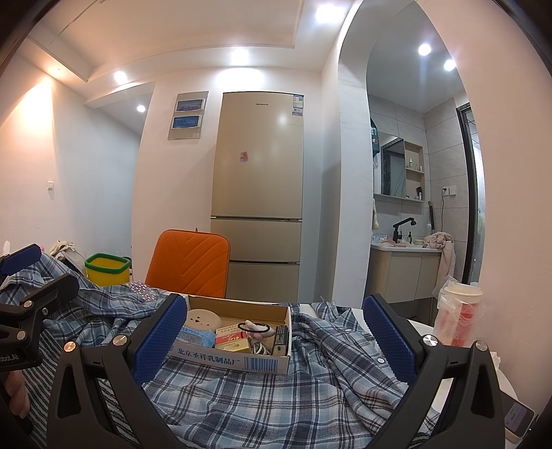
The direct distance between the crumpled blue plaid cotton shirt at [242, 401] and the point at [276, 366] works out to 0.077 m.
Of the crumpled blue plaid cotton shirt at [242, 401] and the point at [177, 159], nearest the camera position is the crumpled blue plaid cotton shirt at [242, 401].
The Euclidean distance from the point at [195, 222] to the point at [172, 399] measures 1.599 m.
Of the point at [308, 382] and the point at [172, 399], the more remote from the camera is the point at [308, 382].
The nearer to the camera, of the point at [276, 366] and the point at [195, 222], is the point at [276, 366].
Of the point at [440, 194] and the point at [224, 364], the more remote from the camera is the point at [440, 194].
